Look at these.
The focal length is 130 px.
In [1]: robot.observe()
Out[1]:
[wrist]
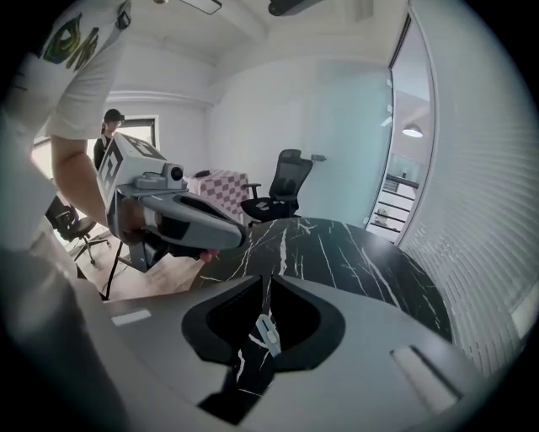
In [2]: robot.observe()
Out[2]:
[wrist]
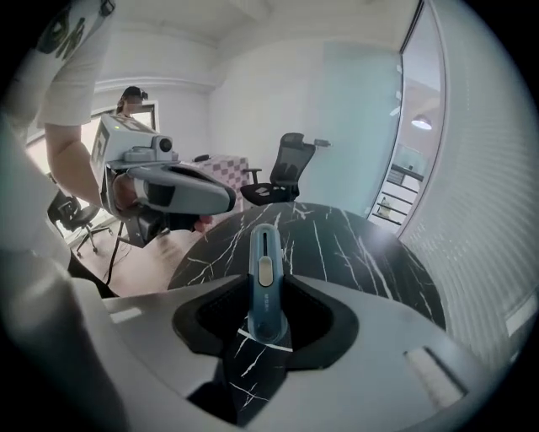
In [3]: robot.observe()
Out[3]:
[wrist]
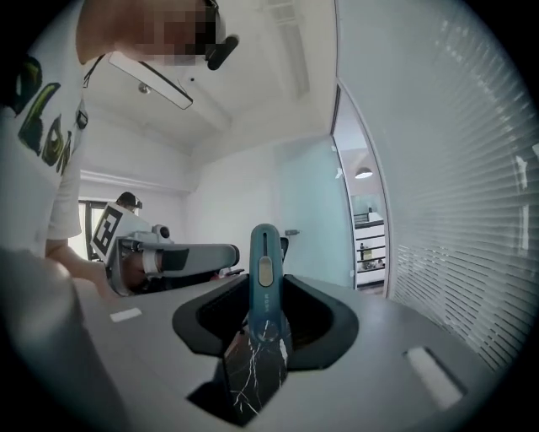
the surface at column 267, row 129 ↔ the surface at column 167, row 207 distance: 2.61 meters
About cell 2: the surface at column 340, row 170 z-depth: 1.42 meters
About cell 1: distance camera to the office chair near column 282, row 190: 1.63 meters
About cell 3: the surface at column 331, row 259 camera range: 1.60 meters
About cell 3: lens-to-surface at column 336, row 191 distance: 1.60 meters
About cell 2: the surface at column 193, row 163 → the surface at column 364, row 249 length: 1.55 meters
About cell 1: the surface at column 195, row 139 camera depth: 2.30 meters
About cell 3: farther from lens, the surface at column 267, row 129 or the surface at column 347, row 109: the surface at column 267, row 129
